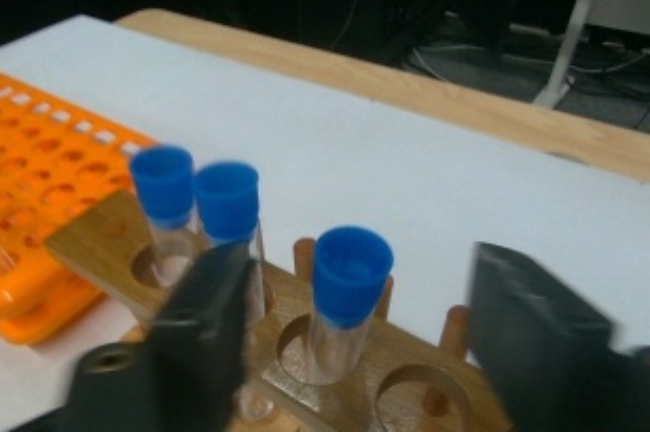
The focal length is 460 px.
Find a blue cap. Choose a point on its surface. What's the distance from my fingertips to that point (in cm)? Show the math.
Where the fingertips would meet: at (348, 280), depth ~ 11.2 cm
Blue cap: at (352, 253), depth ~ 9.7 cm
Forward = object depth - fingertip depth = 9.7 - 11.2 = -1.5 cm
Right of the fingertips ~ 0.0 cm
Down from the fingertips ~ -0.7 cm
Total distance = sqrt(forward**2 + right**2 + down**2) = sqrt((-1.5)**2 + 0.0**2 + (-0.7)**2) = 1.7 cm
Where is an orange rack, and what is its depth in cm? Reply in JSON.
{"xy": [28, 153], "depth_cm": 26.4}
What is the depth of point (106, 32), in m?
0.50
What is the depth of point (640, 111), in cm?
146.3
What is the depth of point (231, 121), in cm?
36.7
